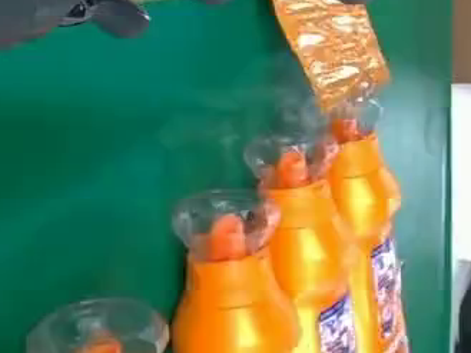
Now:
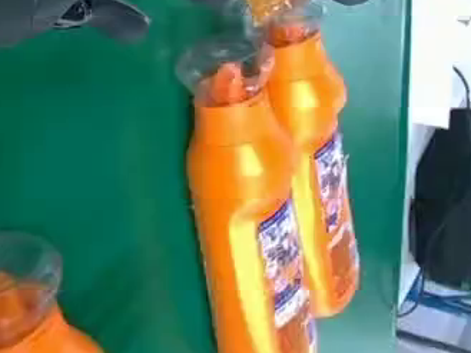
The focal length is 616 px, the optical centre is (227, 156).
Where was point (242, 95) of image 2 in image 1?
[306, 178]
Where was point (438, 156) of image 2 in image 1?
out of view
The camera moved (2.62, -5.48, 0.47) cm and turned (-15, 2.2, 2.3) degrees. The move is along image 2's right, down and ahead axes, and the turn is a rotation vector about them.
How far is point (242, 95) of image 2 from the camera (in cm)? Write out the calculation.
Same point in image 1: (306, 178)
Lens distortion: small
Without the rotation = (306, 178) rotated by (15, -2.2, -2.3) degrees = (281, 12)
Disparity in y = 12 − 95 = -83 px
Pixels from centre = 12 − 156 = -144 px
Depth = (focal length × move down − pixels from centre × move ahead) ÷ disparity = (616 × (-5.48) − (-144) × 0.47) ÷ (-83) = (-3375.68 − (-67.68)) ÷ (-83) = -3308 ÷ (-83) = 39.9 cm
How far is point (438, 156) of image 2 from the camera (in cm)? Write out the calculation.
Same point in image 1: out of view, so can't triangulate
Depth ≈ 100.4 cm
